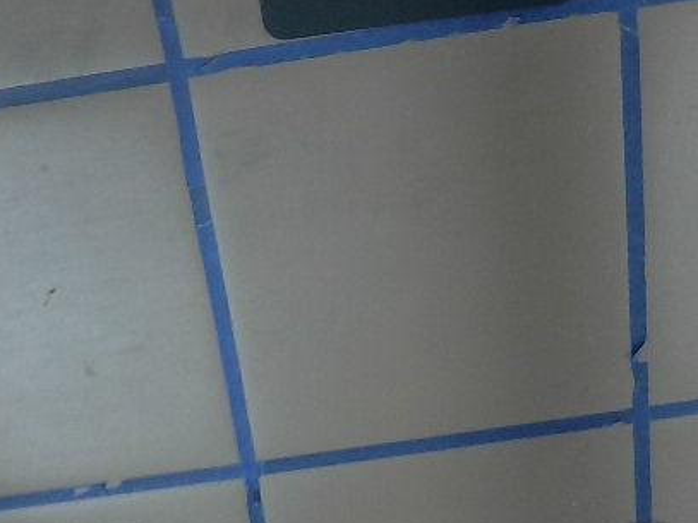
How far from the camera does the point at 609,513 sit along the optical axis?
1.670 ft

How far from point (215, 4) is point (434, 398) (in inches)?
10.10

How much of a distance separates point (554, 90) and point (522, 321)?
0.132m

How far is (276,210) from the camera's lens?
1.454 ft

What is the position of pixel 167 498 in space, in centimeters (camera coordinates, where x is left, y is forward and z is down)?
(11.3, 49.3, 14.7)

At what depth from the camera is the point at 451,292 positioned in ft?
1.513

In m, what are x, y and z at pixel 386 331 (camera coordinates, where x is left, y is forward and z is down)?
(-0.022, 0.467, 0.041)

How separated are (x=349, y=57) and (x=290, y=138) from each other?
5.3 centimetres

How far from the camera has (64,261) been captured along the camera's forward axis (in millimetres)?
447

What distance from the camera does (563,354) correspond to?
476 mm

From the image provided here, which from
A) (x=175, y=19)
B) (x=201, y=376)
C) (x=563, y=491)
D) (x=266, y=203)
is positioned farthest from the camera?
(x=563, y=491)

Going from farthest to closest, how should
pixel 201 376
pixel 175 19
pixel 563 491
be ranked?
pixel 563 491, pixel 201 376, pixel 175 19

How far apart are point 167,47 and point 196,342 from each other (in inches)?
6.58

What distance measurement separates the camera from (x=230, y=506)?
1.630 feet

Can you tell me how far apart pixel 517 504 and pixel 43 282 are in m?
0.318

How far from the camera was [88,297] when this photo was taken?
453 mm

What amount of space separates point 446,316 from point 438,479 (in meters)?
0.108

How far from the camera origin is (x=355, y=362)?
1.548ft

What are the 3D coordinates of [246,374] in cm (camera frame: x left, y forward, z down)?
(6.1, 47.1, 6.7)

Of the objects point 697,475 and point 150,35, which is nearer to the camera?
point 150,35

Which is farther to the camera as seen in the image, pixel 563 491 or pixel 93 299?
pixel 563 491

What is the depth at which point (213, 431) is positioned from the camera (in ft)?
1.579
